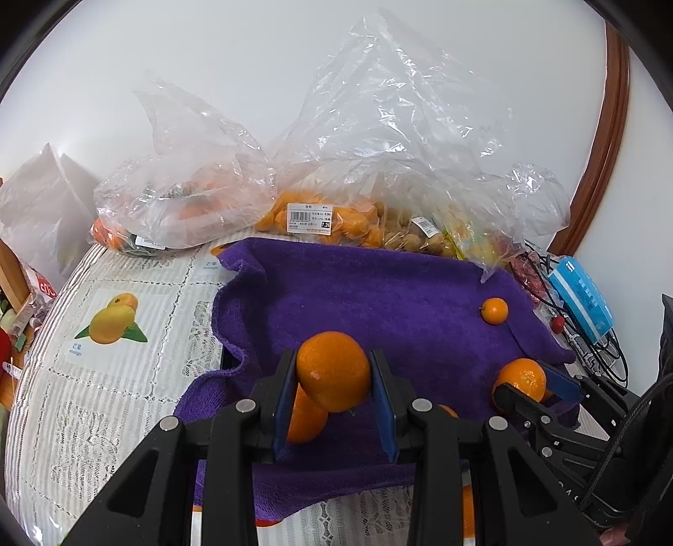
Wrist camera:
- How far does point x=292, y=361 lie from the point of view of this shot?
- Approximately 105 mm.
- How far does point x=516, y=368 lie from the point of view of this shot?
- Approximately 174 mm.
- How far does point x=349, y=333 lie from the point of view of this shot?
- Approximately 220 mm.
